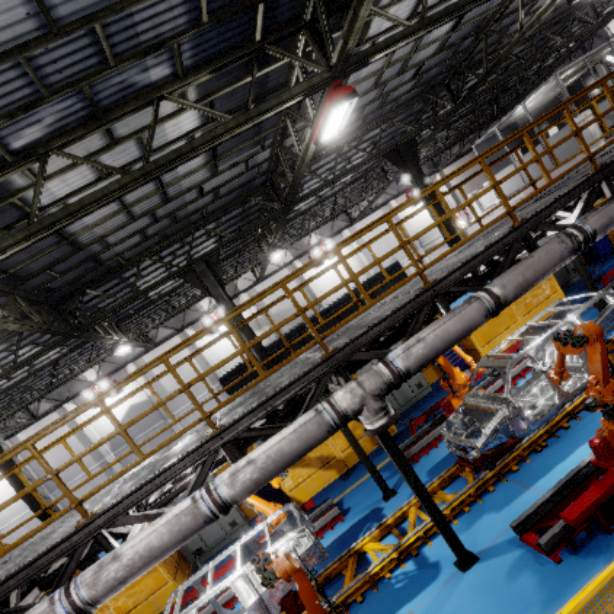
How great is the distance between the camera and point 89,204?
7.80m

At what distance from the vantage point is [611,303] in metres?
9.26

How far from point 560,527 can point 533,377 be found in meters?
5.26

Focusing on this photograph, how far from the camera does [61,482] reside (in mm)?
6363

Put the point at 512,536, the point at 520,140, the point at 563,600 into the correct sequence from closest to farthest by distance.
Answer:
the point at 563,600, the point at 512,536, the point at 520,140

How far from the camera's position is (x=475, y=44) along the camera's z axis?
15380mm

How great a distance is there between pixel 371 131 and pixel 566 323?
11.5 metres

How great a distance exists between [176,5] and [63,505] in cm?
2897

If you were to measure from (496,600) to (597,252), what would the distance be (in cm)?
1629

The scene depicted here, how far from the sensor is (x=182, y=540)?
5964 mm

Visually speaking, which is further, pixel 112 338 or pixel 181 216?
pixel 112 338

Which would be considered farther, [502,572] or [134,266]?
[134,266]

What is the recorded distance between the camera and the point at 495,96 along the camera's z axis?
84.5 feet

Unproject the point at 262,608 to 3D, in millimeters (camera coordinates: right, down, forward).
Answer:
(-738, 5153, 7485)

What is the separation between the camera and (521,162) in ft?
41.0

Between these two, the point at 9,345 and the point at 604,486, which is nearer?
the point at 604,486

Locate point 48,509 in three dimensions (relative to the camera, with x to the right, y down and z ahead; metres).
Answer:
(-5.27, 4.26, 9.84)

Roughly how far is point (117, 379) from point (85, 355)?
4.10 metres

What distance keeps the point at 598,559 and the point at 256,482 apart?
4.75m

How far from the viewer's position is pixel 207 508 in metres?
6.01

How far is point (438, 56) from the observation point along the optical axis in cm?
1489

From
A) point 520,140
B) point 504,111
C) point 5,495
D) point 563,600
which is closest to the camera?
point 563,600

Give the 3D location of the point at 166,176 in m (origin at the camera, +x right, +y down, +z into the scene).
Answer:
(-3.10, -2.86, 11.47)
